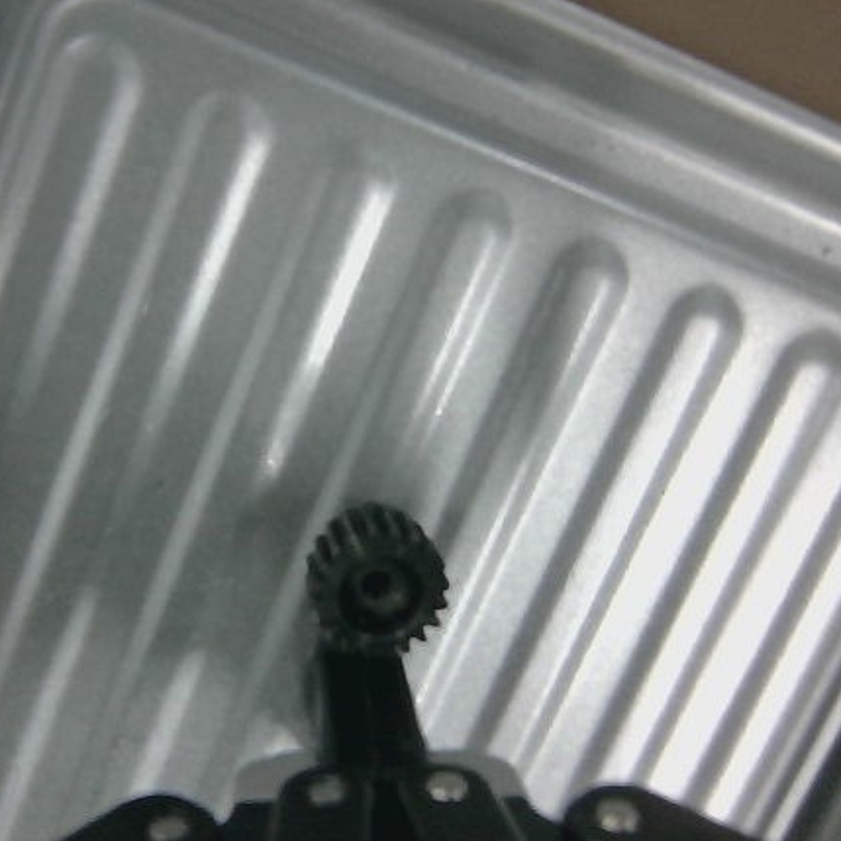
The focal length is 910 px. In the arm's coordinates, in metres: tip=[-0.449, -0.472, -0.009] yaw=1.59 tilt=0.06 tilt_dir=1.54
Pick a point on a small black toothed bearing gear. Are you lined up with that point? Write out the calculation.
Small black toothed bearing gear: at (377, 583)
Spot straight below the gripper: (359, 714)
Offset right in the picture ≈ 0.002 m
Offset up in the picture ≈ 0.028 m
Picture right, in the arm's axes = (cos(yaw), sin(yaw)) = (cos(1.59), sin(1.59)) = (-0.019, 1.000)
Picture up, in the arm's axes = (-sin(yaw), cos(yaw)) = (-1.000, -0.019)
Move = offset right × picture right + offset up × picture up = 0.002 × (-0.019, 1.000) + 0.028 × (-1.000, -0.019) = (-0.028, 0.001) m
New position = tip + move = (-0.449, -0.472) + (-0.028, 0.001) = (-0.477, -0.471) m
Distance to move = √((-0.028)² + 0.001²) = 0.028 m
Lined up (within 0.02 m)? 0.028 ≥ 0.02, so no
